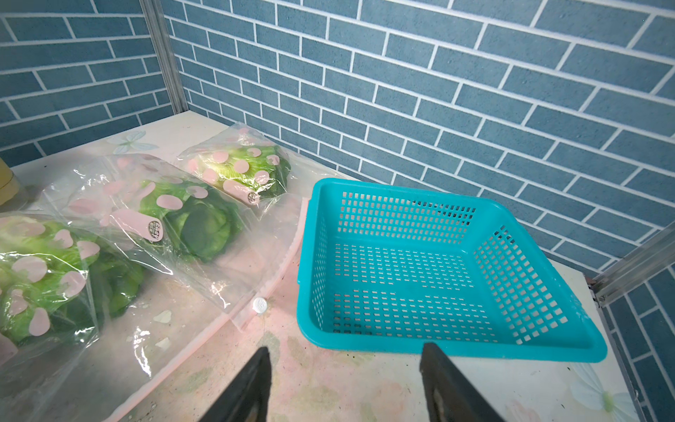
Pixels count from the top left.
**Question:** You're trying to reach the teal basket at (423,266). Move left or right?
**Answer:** right

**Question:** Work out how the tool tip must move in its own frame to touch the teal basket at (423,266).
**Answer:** 15.1 centimetres right / 18.5 centimetres down / 30.0 centimetres forward

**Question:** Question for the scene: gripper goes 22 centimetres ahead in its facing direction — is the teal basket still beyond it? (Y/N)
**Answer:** Y

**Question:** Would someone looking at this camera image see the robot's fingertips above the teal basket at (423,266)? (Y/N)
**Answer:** N

